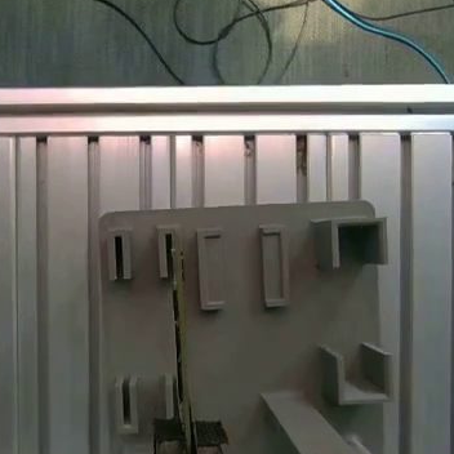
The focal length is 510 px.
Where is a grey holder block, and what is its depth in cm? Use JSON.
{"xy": [352, 239], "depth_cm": 38.1}
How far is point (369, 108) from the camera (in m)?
0.390
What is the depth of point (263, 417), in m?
0.383
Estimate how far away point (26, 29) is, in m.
1.222
